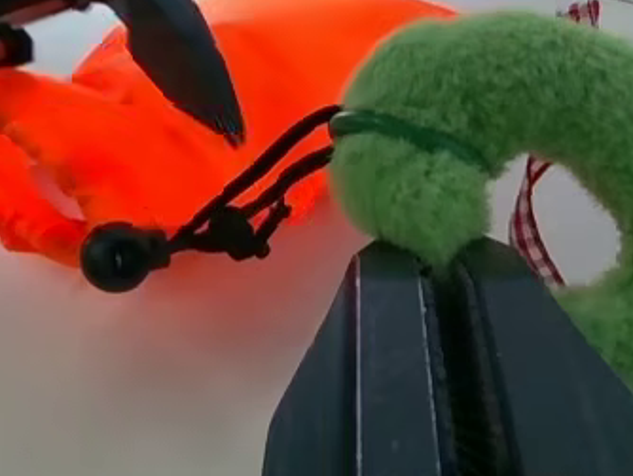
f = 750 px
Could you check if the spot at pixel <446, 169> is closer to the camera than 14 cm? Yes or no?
yes

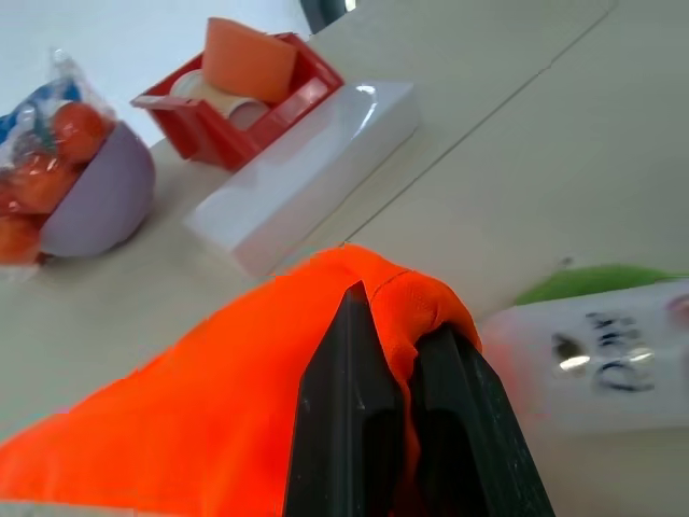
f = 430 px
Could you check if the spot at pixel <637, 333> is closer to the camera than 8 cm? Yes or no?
no

